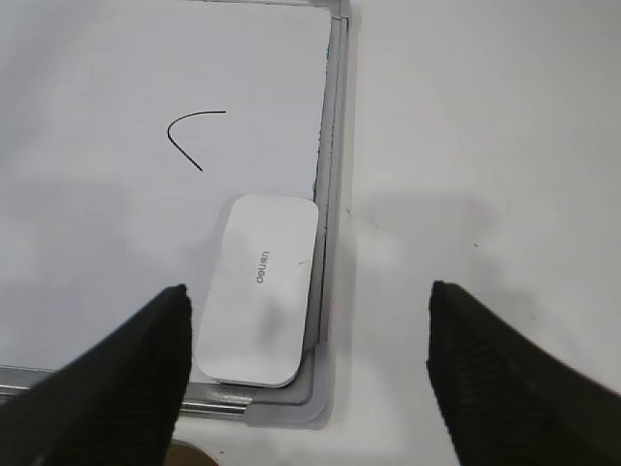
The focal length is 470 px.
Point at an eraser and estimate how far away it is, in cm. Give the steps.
Position in the image: (259, 287)
Endpoints: (211, 283), (307, 296)
Size in pixels = sqrt((307 - 211)**2 + (296 - 283)**2) = 97 px
Real size ~ 6.0 cm
Depth = focal length * real size / size in pixels = 470 * 6.0 / 97 = 29.1 cm
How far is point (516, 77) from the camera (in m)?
0.470
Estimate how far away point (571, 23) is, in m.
0.521
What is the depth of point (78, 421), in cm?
6.7
